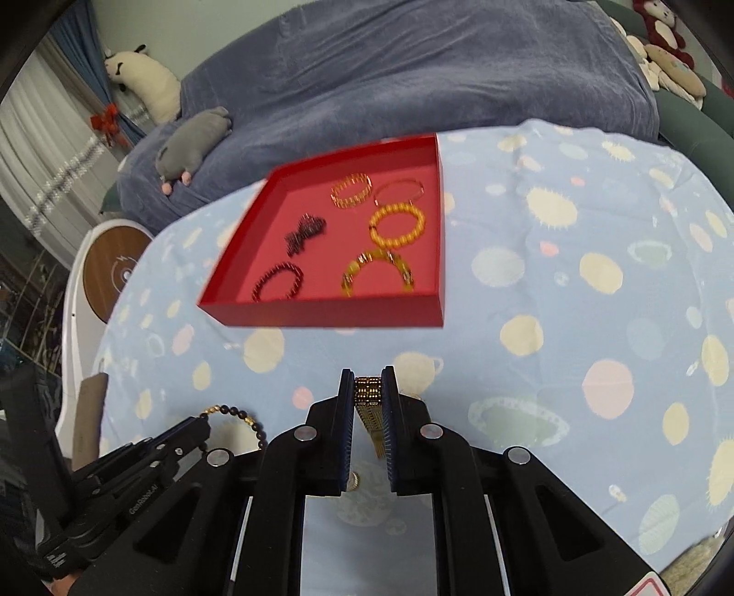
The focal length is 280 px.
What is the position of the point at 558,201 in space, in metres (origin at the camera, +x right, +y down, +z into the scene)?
(0.207, -0.118, 0.244)

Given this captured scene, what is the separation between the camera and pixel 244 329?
11.20 inches

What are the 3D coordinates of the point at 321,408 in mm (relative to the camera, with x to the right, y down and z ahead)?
(-16, 34, 93)

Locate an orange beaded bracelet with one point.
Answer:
(397,225)

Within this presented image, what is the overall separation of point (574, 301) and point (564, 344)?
0.041 m

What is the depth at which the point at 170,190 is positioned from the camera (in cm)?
91.8

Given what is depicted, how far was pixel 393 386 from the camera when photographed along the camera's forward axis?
0.104 metres

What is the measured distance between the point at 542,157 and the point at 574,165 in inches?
1.82

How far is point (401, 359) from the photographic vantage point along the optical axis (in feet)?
0.701

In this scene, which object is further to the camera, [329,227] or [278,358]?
[329,227]

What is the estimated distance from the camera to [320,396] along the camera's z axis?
218mm

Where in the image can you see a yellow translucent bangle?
(377,271)

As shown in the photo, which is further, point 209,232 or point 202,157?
point 202,157

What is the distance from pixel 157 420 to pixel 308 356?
230mm

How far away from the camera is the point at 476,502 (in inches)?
2.01

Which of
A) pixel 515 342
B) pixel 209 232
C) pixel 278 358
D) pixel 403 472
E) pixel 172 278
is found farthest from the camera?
pixel 209 232

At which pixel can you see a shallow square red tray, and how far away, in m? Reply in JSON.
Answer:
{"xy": [330, 311], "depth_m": 0.222}

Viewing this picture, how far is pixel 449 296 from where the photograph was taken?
9.00 inches

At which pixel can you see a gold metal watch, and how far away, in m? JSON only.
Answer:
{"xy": [369, 399], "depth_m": 0.119}

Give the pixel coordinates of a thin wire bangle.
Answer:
(397, 189)

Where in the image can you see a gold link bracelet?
[351,191]

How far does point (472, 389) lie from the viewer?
7.24 inches

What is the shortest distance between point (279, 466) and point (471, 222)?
0.888 feet
